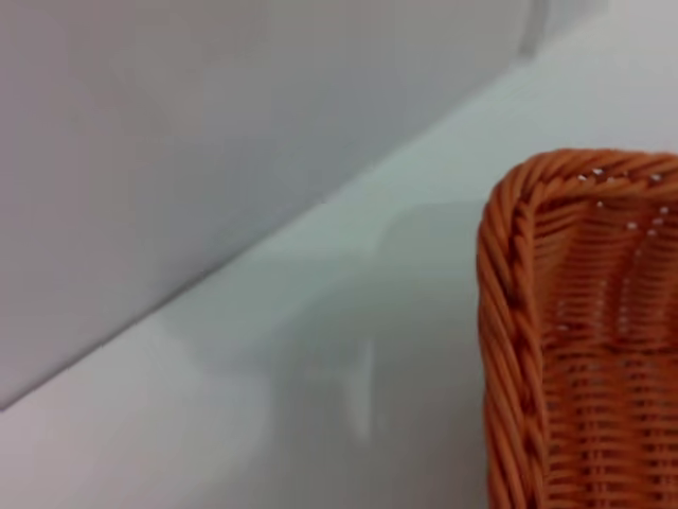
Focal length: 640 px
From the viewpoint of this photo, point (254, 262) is 31.1 cm away.
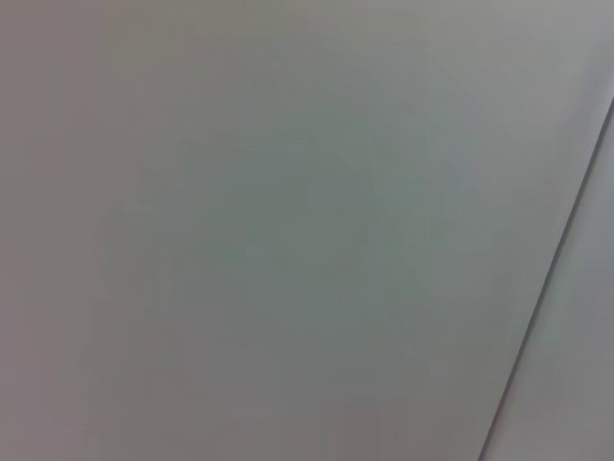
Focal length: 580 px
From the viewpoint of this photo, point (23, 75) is 20.9 cm away.
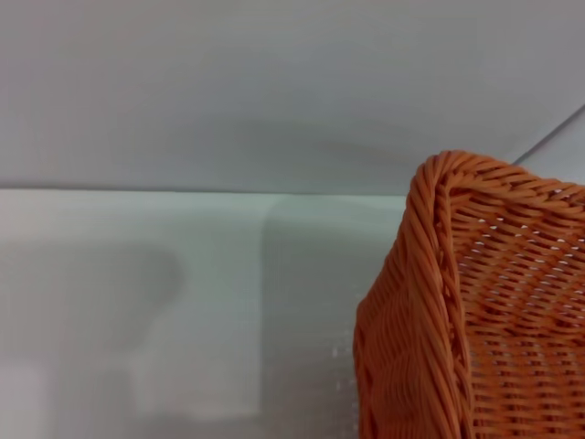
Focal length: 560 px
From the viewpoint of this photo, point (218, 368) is 26.3 cm away.
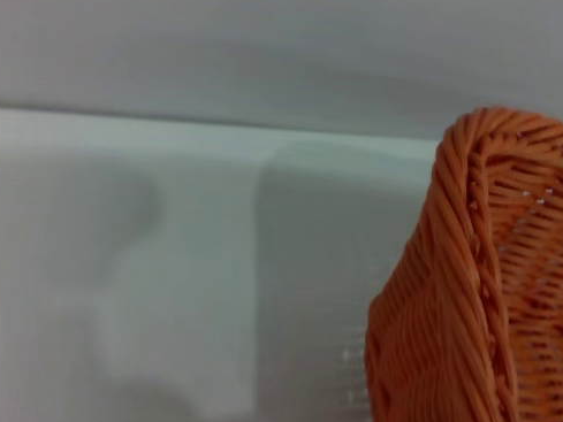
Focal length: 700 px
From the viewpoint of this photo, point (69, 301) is 26.5 cm away.
